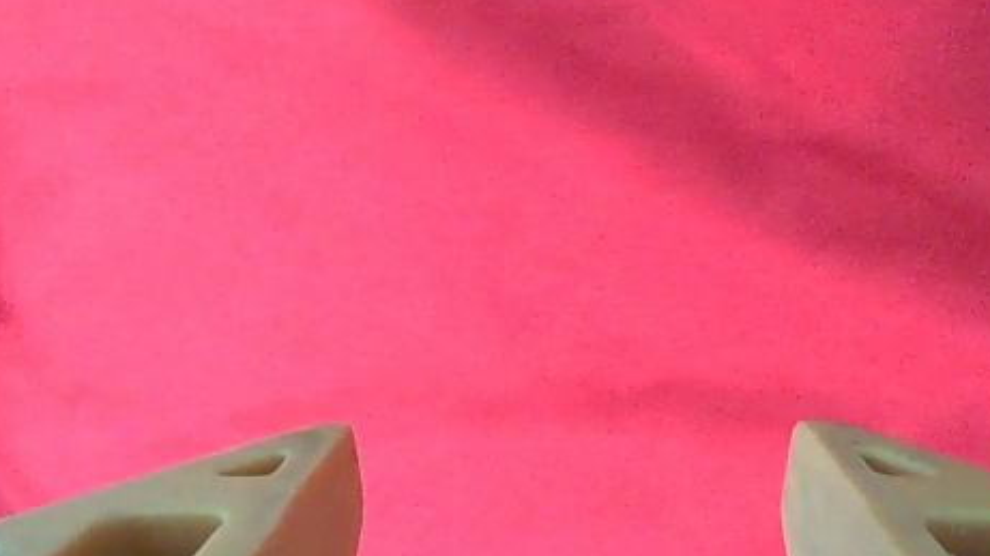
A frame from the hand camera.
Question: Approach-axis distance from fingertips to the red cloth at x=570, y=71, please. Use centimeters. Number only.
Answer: 7.9

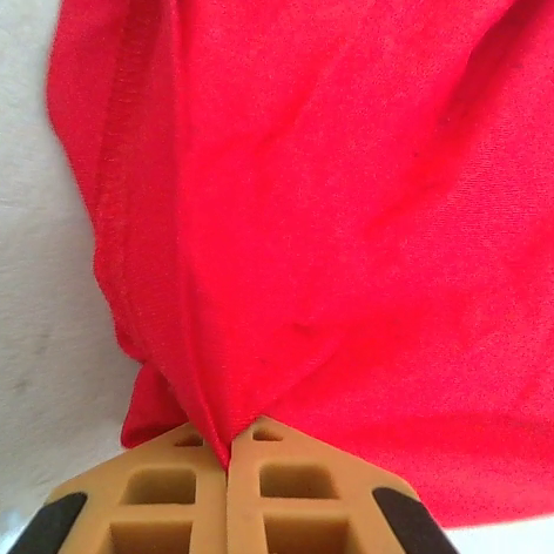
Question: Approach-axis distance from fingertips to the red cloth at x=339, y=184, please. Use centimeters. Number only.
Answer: 4.8

